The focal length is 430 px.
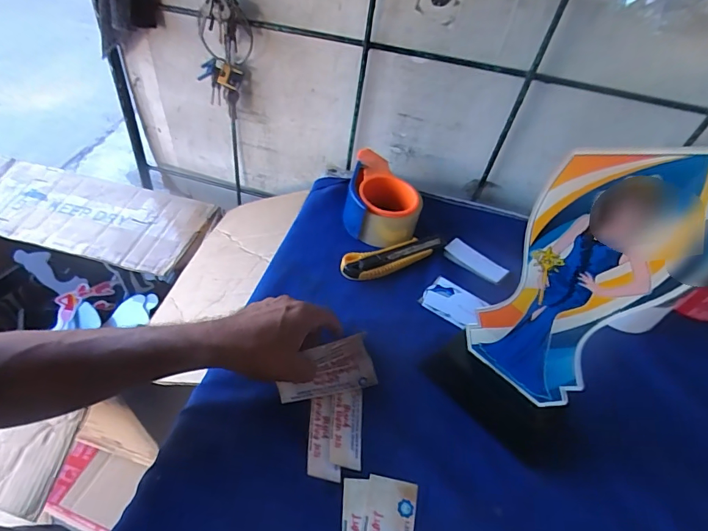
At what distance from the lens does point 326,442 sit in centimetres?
39.6

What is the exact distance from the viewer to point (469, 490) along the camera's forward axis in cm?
38.5

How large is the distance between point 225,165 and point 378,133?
12.20 inches

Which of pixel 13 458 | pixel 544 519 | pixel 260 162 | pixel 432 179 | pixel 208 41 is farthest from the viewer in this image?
pixel 260 162

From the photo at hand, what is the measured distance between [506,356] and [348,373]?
0.502 feet

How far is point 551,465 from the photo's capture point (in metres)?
0.409

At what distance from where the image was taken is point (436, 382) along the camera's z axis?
443mm

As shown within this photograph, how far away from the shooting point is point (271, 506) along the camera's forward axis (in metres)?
0.348

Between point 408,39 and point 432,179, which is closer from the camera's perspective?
point 408,39

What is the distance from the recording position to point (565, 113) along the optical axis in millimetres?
584

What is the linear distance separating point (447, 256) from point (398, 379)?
20.2cm

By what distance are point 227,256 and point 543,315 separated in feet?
1.474

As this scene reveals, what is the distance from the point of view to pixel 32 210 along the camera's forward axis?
0.733 metres

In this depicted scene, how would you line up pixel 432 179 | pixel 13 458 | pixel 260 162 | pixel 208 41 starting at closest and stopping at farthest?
pixel 13 458
pixel 208 41
pixel 432 179
pixel 260 162

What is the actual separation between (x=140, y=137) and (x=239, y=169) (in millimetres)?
207

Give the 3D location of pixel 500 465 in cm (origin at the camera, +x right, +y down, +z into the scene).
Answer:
(13.2, 18.3, 40.4)

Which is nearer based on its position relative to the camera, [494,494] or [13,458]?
[494,494]

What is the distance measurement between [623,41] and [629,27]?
0.015 metres

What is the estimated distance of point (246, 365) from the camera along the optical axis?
1.215ft

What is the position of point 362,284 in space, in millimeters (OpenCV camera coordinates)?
(10, 24, 535)

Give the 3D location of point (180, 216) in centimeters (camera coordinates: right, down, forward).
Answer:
(-31.5, -8.8, 74.6)

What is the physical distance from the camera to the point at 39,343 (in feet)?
1.086

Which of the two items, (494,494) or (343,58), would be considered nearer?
(494,494)
